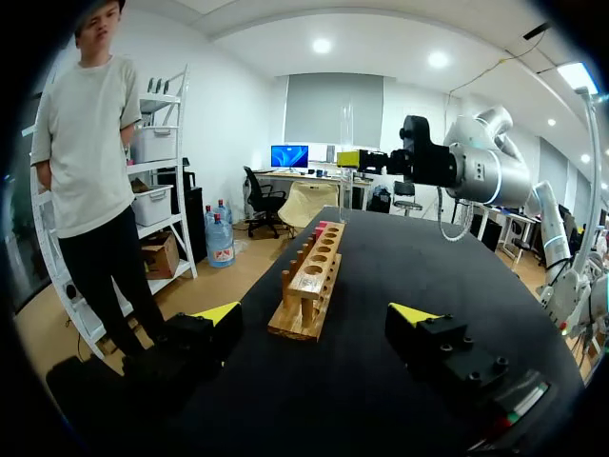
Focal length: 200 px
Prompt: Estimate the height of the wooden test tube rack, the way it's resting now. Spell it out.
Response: nine centimetres

